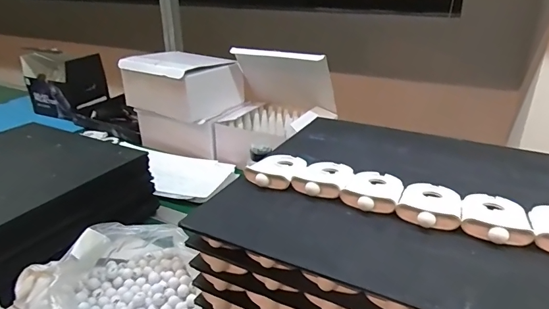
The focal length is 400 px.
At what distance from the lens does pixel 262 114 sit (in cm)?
102.8

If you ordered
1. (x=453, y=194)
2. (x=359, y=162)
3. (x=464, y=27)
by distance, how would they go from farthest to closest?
(x=464, y=27)
(x=359, y=162)
(x=453, y=194)

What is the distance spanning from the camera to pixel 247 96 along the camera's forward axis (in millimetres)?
1057

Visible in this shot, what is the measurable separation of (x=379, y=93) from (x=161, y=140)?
112.7 centimetres

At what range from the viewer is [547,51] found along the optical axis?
3.502ft

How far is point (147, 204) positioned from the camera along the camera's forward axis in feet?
2.54

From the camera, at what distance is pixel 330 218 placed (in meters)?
0.40

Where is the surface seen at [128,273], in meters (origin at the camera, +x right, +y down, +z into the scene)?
(-0.217, 0.177, 0.591)

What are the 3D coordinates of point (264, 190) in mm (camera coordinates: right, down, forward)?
(-12, 41, 456)

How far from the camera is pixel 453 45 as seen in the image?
1790mm

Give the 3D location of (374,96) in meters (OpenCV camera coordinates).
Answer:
(0.469, -0.271, 1.871)

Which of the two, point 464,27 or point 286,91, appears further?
point 464,27

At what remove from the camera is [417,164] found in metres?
0.50

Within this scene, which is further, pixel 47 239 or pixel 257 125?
pixel 257 125

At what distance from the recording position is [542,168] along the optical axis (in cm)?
49.8

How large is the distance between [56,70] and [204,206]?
1198 mm

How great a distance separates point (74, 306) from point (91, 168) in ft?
0.81

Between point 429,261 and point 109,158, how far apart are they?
22.97 inches

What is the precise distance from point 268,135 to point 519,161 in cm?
59.1

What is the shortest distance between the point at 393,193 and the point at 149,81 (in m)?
0.78

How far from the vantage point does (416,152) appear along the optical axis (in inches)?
20.92

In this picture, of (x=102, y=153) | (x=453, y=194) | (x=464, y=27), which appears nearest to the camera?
(x=453, y=194)

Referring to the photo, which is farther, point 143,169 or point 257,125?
point 257,125
